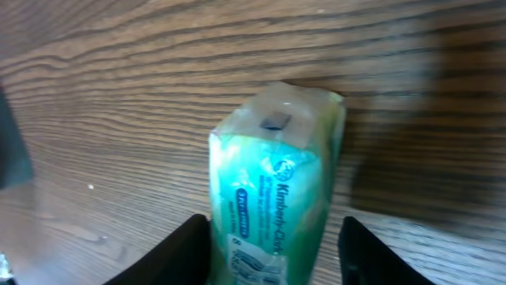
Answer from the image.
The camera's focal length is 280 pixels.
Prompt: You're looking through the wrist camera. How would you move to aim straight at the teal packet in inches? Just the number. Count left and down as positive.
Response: [-0.1, -1.6]

